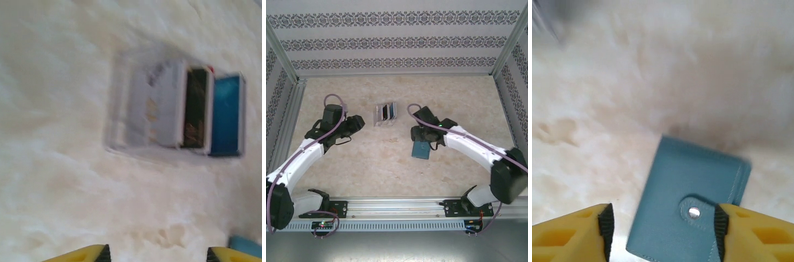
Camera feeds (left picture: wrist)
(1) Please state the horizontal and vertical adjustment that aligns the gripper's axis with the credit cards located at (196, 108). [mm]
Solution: Approximately 37 mm to the right and 6 mm up.
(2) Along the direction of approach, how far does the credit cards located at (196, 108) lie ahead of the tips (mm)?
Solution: Roughly 190 mm ahead of the tips.
